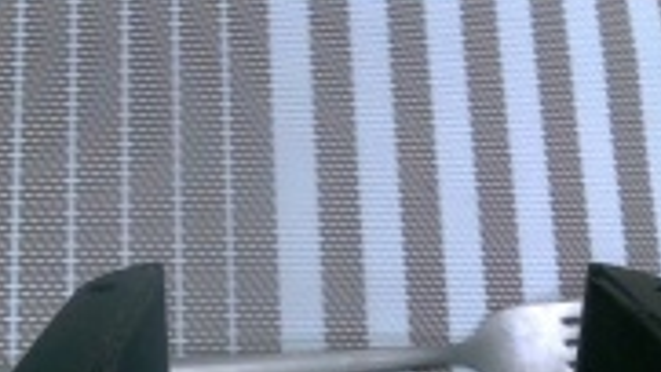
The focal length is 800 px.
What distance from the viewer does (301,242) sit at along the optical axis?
203mm

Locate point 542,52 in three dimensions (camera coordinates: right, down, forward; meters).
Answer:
(0.062, -0.038, 0.241)

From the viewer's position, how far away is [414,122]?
0.22m

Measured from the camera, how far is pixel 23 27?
19.9 centimetres

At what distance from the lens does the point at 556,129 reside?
0.23 metres

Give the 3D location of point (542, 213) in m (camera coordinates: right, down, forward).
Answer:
(0.059, 0.008, 0.226)

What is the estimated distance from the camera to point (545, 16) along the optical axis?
0.24 meters

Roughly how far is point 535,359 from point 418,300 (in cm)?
3.6

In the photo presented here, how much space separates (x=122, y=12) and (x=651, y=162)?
157mm

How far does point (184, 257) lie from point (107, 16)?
65 mm

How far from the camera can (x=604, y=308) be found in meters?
0.10

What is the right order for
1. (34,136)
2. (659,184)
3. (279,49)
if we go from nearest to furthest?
(34,136) < (279,49) < (659,184)

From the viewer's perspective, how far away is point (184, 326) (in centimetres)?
18.9

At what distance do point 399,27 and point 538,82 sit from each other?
0.04 m

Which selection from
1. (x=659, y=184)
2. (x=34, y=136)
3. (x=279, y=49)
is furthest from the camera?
(x=659, y=184)

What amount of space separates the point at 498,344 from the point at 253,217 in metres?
0.07

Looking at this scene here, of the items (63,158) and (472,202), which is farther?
(472,202)

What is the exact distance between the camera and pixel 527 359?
0.693 feet

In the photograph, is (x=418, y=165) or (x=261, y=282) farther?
(x=418, y=165)

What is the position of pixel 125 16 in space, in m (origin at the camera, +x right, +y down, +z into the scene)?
(-0.053, -0.043, 0.207)

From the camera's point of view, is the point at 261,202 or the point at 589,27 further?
the point at 589,27

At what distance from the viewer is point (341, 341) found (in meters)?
0.20

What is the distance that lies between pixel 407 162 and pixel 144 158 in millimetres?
70
